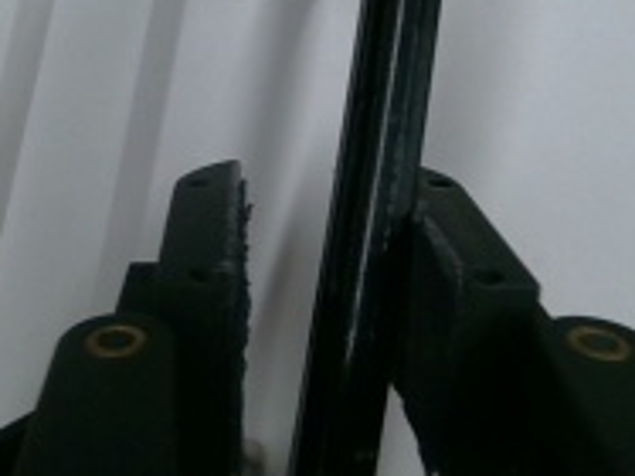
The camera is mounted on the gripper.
Q: Is the black handle near <378, 158> less than 20 centimetres out from the lens? (Y/N)
A: Y
Q: How far away does pixel <514, 324> sit from the point where this was shot? Roughly is fine. Reply in plain English.
A: Pixel <514, 324> appears at a camera distance of 8 centimetres.
Q: Could you estimate how far pixel <195, 86> is from the camera? Roughly is fine. Reply in plain English.
A: From where the picture was taken, pixel <195, 86> is about 15 centimetres away.
Q: Tell me the distance from the viewpoint to pixel <568, 464>. Roughly is fine. Reply in plain English.
A: The distance from the camera to pixel <568, 464> comes out to 7 centimetres.
Q: Depth to pixel <76, 365>, please. Roughly is fine. Reply in plain English.
A: The camera sees pixel <76, 365> at a depth of 7 centimetres.
Q: What depth would a depth sensor at the camera report for pixel <89, 409>? Roughly is fine. Reply in plain English.
A: In this image, the depth of pixel <89, 409> is roughly 6 centimetres.
